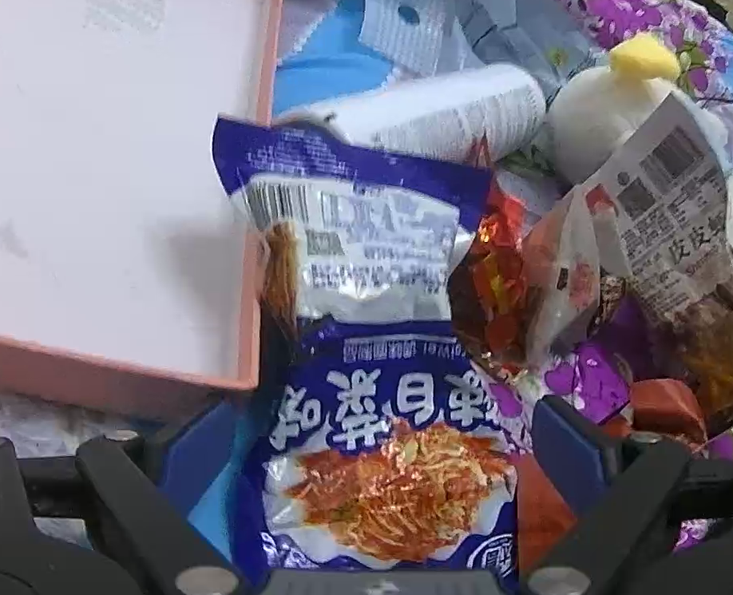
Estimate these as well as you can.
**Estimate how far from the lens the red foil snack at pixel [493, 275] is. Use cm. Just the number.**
23.0

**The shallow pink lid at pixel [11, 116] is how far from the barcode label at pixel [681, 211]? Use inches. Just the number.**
12.9

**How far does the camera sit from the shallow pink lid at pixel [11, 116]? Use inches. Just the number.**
8.7

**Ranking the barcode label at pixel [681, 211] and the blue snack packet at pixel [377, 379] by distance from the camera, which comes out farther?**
barcode label

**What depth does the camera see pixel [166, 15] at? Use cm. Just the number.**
31.9

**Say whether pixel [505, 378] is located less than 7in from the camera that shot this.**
no

